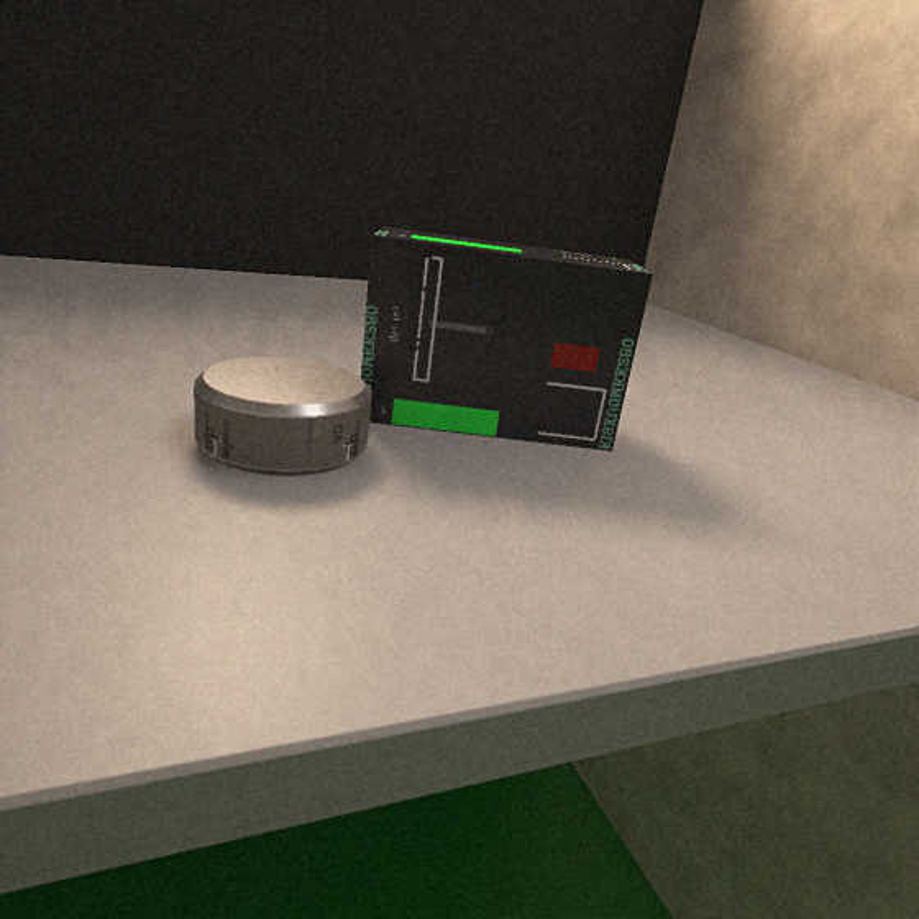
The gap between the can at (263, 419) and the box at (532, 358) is 0.013 m.
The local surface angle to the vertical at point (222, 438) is 0°.
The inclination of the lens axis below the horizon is 22°.
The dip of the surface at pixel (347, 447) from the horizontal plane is 90°.
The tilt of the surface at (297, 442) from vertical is 0°.
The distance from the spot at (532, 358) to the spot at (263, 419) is 0.155 m.
